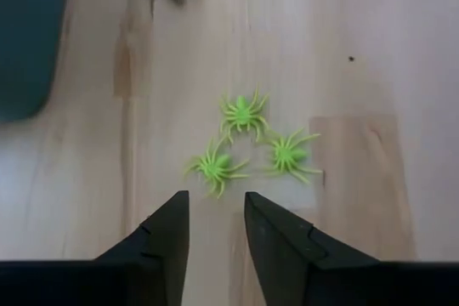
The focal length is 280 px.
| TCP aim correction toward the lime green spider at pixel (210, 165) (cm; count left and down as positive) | [+0.1, -0.1] |
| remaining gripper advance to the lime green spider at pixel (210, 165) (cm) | 3.9 |
